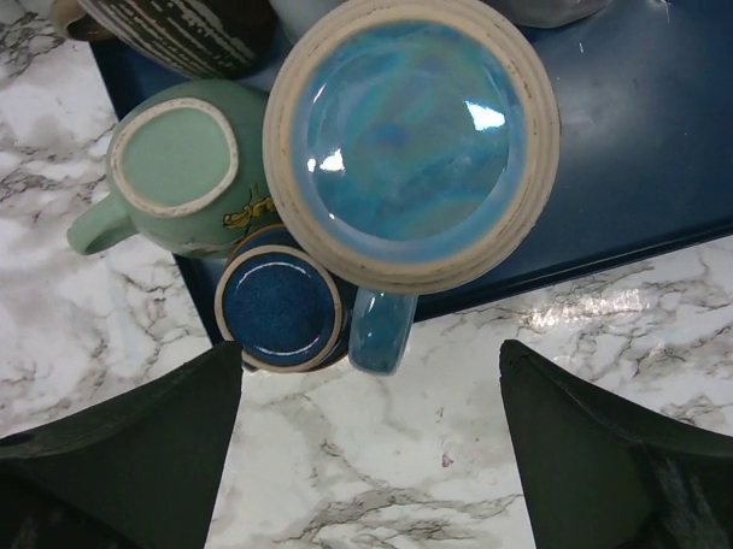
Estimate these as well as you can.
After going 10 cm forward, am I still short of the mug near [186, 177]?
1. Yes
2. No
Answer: 2
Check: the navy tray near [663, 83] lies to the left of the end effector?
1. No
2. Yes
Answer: 1
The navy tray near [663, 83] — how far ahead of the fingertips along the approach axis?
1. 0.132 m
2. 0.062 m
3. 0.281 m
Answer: 1
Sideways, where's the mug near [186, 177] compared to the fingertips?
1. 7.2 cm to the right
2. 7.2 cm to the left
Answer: 2
